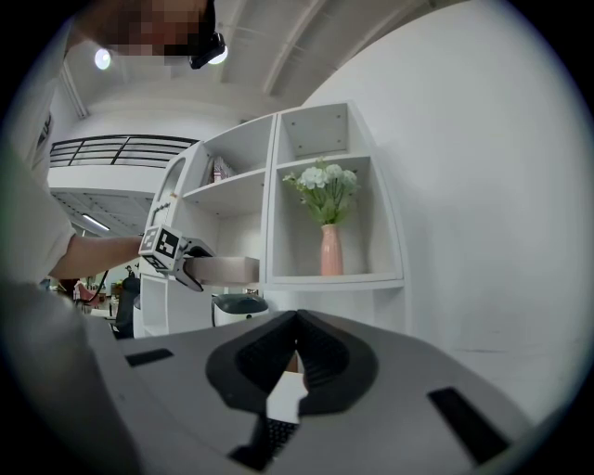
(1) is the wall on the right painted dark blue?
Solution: no, it's white
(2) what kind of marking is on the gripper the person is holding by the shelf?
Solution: black and white square marker patterns
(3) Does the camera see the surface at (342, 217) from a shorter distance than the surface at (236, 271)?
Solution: nope
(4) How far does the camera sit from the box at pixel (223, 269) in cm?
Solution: 30.8 centimetres
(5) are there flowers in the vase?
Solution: yes, there are
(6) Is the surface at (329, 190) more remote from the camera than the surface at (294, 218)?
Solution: nope
